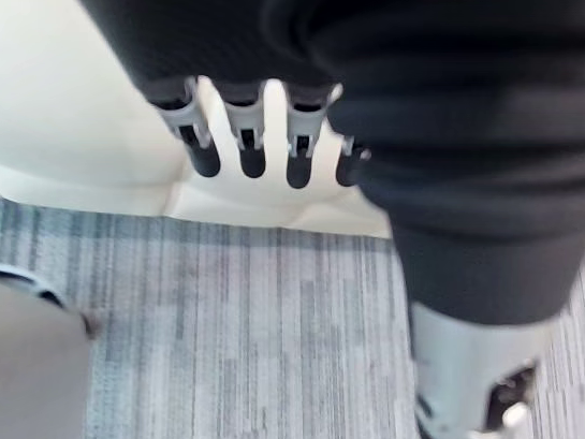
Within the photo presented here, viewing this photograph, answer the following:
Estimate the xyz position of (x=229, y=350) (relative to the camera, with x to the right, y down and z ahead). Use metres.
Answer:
(-0.117, 0.242, 0.582)

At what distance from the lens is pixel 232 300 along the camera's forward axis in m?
0.60

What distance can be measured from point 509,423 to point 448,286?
0.155 ft

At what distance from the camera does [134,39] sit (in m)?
0.07

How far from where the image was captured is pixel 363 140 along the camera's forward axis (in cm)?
6.4

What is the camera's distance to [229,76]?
7.8 centimetres

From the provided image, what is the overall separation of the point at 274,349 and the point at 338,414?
8.01 inches

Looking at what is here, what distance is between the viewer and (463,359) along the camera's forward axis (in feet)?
0.26

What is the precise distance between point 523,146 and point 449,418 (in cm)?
7.7

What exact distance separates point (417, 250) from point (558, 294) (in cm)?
3.1

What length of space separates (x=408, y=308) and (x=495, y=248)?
31 millimetres

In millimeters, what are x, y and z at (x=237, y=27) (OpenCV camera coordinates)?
(-10, -36, 64)

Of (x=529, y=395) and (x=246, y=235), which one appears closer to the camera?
(x=529, y=395)

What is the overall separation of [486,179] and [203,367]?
1.966 ft

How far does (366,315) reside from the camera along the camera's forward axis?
732 mm

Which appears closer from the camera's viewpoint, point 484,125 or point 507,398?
point 484,125

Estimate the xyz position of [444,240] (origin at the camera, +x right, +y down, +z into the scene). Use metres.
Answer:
(0.032, 0.005, 0.069)

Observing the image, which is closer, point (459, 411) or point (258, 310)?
point (459, 411)

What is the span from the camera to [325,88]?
0.13 meters

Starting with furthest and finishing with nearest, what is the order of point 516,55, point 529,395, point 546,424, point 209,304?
point 546,424 → point 209,304 → point 529,395 → point 516,55

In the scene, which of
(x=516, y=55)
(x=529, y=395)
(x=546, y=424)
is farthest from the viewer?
(x=546, y=424)

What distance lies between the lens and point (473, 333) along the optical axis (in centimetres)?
7.5

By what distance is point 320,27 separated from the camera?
0.06m
